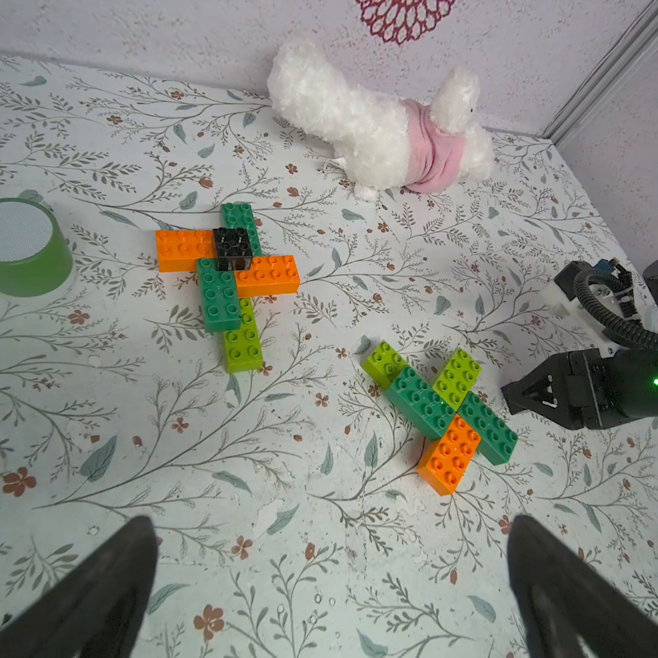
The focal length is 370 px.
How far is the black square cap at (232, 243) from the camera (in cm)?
32.6
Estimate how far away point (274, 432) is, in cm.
33.3
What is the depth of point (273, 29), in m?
0.50
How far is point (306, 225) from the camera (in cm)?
45.4
